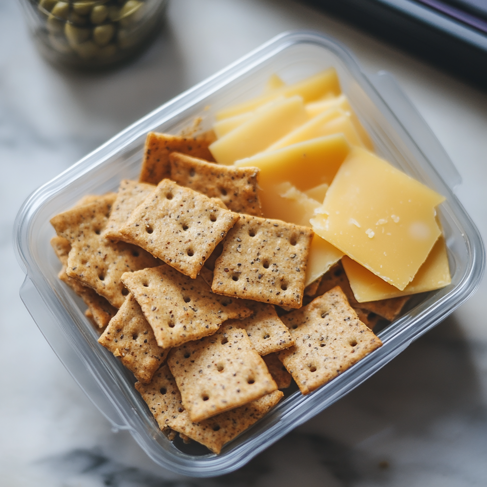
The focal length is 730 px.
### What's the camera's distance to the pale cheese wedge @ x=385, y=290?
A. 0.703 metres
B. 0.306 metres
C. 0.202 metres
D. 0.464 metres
B.

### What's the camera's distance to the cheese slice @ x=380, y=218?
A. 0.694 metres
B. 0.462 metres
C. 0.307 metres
C.

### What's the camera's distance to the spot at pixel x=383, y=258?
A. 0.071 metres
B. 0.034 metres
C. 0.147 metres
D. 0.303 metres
D.

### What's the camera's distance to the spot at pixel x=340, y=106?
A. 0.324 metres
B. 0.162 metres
A.

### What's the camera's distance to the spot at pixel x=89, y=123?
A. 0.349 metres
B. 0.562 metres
A.

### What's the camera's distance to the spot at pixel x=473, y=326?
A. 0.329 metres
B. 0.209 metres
A.

